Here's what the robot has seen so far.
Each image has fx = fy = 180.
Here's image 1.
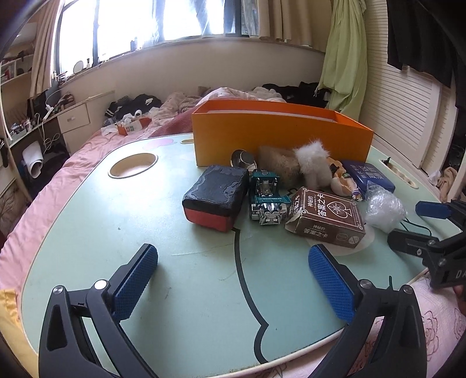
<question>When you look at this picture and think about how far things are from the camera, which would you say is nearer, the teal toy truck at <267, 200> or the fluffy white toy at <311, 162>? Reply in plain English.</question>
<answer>I'd say the teal toy truck.</answer>
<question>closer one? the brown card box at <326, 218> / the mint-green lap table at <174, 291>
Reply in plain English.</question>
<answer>the mint-green lap table</answer>
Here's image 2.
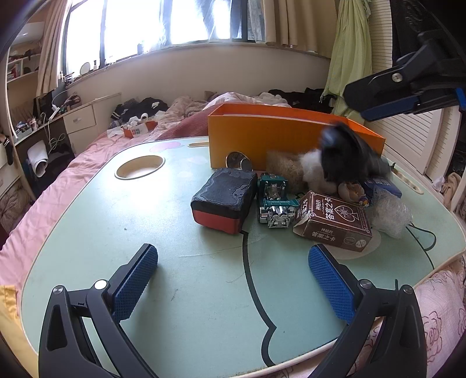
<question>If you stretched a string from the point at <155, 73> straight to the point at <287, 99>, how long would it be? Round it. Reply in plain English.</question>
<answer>roughly 109 cm</answer>
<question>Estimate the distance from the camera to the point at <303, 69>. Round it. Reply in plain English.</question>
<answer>Maybe 111 cm.</answer>
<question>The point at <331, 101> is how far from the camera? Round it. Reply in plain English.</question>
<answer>97 cm.</answer>
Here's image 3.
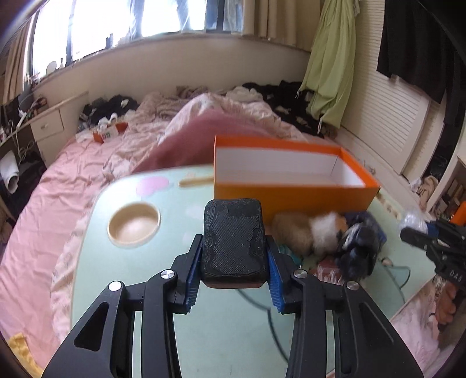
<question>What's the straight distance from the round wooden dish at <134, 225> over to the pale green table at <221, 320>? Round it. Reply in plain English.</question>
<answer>Straight line: 16 cm.</answer>
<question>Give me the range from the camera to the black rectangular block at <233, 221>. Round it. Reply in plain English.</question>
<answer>Roughly 11 cm.</answer>
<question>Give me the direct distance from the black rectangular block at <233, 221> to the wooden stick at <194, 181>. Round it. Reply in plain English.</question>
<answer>The distance is about 19 cm.</answer>
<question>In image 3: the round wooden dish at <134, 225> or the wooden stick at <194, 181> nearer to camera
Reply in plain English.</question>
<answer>The round wooden dish is nearer the lens.</answer>
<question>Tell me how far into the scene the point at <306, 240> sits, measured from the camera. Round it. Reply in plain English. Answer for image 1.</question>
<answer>About 12 cm from the camera.</answer>
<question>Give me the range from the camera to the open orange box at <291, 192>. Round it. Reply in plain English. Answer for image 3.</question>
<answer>Close to 18 cm.</answer>
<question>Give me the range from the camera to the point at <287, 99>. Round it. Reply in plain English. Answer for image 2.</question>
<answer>I'd estimate 118 cm.</answer>
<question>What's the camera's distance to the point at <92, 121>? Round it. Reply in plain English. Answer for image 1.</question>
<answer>It's 94 cm away.</answer>
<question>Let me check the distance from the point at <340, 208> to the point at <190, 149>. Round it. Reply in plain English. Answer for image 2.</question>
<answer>Roughly 23 cm in a straight line.</answer>
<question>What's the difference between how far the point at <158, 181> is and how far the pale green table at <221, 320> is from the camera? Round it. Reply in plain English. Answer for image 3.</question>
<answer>It's 15 cm farther away.</answer>
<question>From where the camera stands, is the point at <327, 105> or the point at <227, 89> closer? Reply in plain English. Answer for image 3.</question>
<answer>Closer: the point at <327, 105></answer>
